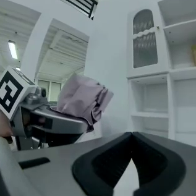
What's the distance from my viewpoint to the umbrella at (82, 98), in millimeters? A rough figure will do. Use a full sentence.
Answer: Looking through the camera, the umbrella at (82, 98) is about 174 millimeters away.
Looking at this photo, what's the depth of the point at (60, 56), in millimeters? A rough figure will do. Use a full sentence.
Answer: The range from the camera to the point at (60, 56) is 3225 millimeters.
In terms of depth, which comes first from the camera: the point at (170, 12) or the point at (125, 52)? Use a full sentence.
Answer: For the point at (170, 12) versus the point at (125, 52), closer to the camera is the point at (170, 12).
Straight-line distance, the umbrella at (82, 98) to the point at (136, 3), in millimeters? A rough figure will do. Use a full sentence.
Answer: The 3D distance between the umbrella at (82, 98) and the point at (136, 3) comes to 1471 millimeters.
